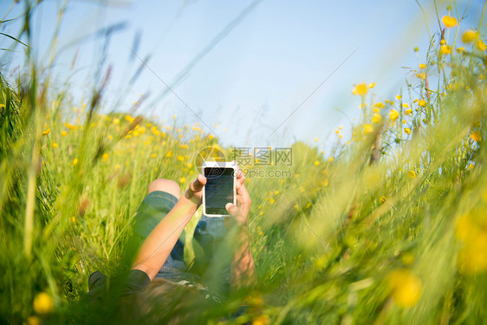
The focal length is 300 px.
What margin of depth does point (238, 183) have over point (36, 245)? [cm] Return JSON.
Answer: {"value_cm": 42.8}
Could you tell me how far apart the dark shorts near (200, 242) and the white smartphone near (218, 187) really are? [cm] Return JSON.
Answer: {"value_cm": 23.0}
Check the photo: how much farther is point (213, 178) than point (425, 268)? [cm] Return JSON.
Answer: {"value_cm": 46.0}
